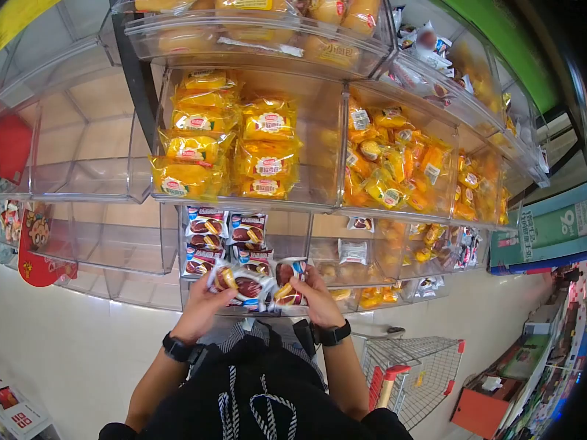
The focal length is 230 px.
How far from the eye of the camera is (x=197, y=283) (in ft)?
1.077

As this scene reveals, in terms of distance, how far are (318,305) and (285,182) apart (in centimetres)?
22.0

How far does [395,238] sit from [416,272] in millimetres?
250

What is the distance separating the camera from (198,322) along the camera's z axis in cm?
30.0

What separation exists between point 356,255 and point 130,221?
73.5cm

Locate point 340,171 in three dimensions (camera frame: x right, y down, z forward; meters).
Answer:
(0.077, -0.079, 0.358)

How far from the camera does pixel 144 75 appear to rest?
0.708ft

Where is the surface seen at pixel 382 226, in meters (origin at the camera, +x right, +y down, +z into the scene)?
(0.310, 0.022, 0.743)

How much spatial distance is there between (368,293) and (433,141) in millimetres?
656

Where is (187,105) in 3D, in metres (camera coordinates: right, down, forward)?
(-0.160, -0.181, 0.291)

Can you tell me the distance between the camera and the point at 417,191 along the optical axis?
0.470 meters

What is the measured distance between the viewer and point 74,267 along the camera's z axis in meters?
0.596

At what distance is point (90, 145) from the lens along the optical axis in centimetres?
38.8

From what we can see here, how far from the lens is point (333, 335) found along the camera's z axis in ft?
1.143

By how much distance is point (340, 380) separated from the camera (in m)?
0.327

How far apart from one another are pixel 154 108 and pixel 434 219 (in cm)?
57.4

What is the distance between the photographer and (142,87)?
0.223m
